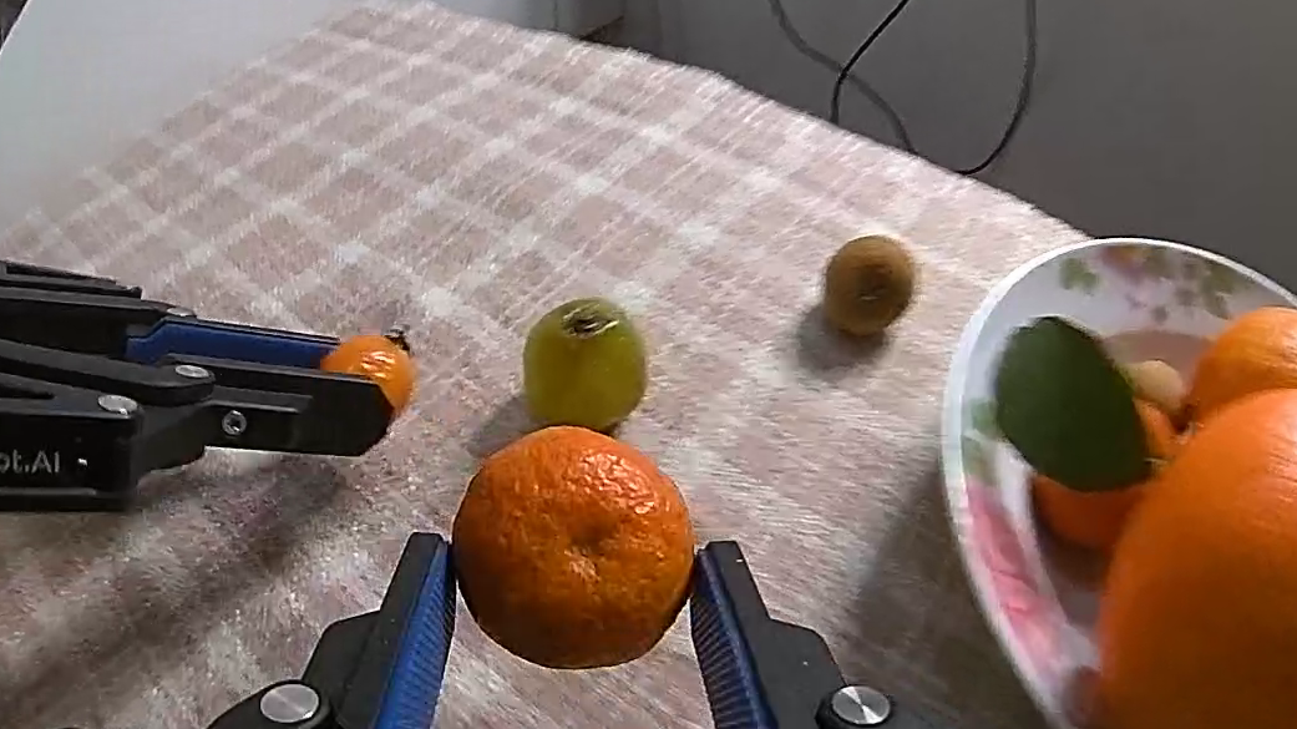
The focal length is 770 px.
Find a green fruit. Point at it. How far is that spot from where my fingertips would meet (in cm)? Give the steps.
Where the fingertips would meet: pixel (571, 575), depth: about 12.9 cm
Green fruit: pixel (583, 357), depth: about 18.6 cm
Ahead = object depth - fingertip depth = 18.6 - 12.9 = 5.7 cm
Right of the fingertips: about 0.3 cm
Down from the fingertips: about -3.8 cm
Total distance = sqrt(ahead^2 + right^2 + down^2) = sqrt(5.7^2 + 0.3^2 + (-3.8)^2) = 6.9 cm
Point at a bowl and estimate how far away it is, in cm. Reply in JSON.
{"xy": [1158, 300], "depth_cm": 17.9}
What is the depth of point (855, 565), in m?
0.168
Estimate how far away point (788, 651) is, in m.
0.089
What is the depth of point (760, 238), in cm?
24.9
